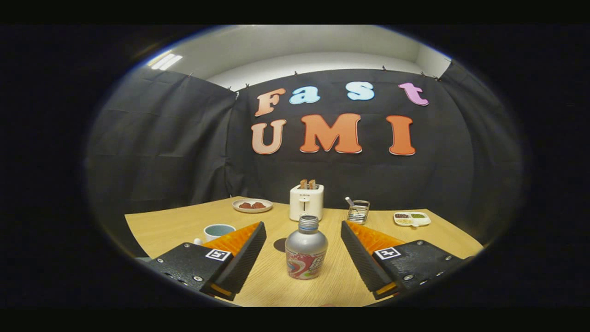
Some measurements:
Camera-to-surface at <341, 77> range (mm)? Roughly is fine.
approx. 785 mm
Check the photo: how much farther is the light wooden table at pixel <184, 228> than the surface at <303, 263> (mm)? Roughly is fine.
approx. 173 mm
What distance separates the cup at pixel <218, 229> from the camera (mm)? Roughly is fine.
approx. 297 mm
Give me the range from the camera to the white toaster at pixel <306, 202>. Give it in mm. Roughly is fine.
approx. 591 mm
